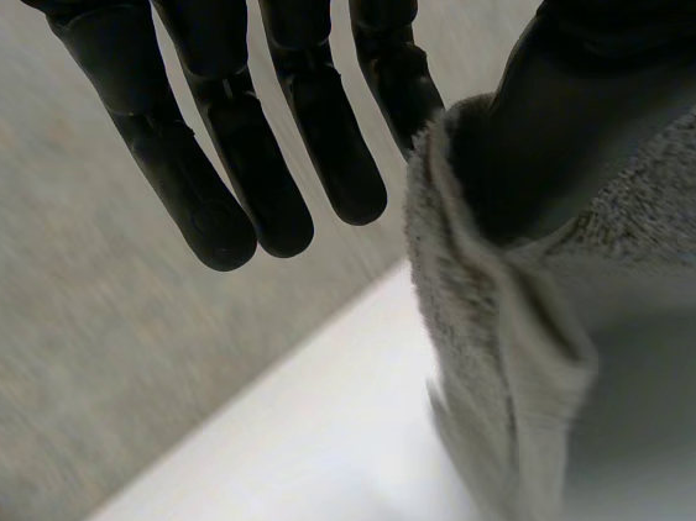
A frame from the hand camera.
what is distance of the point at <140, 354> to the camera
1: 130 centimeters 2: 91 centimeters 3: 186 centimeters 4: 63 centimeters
4

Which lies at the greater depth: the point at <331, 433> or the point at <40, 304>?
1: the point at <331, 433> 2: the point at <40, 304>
2

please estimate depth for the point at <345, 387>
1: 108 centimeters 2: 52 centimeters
2

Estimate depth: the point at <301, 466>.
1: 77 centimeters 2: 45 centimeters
2

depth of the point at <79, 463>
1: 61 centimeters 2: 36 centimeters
1

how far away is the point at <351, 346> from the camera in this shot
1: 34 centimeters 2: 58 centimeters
2

